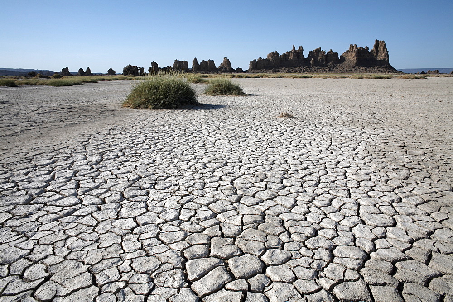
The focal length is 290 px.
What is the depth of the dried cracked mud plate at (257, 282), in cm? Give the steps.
Edge pixels: (251, 289), (269, 279)
Actual size ~ 14.6 cm
Apparent size = sqrt((269 - 251)**2 + (289 - 279)**2) = 21 px
Depth = focal length * actual size / apparent size = 290 * 14.6 / 21 = 201.6 cm
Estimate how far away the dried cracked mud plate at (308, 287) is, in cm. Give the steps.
Edge pixels: (294, 285), (320, 287)
Actual size ~ 17.1 cm
Apparent size = sqrt((320 - 294)**2 + (287 - 285)**2) = 26 px
Depth = focal length * actual size / apparent size = 290 * 17.1 / 26 = 190.7 cm
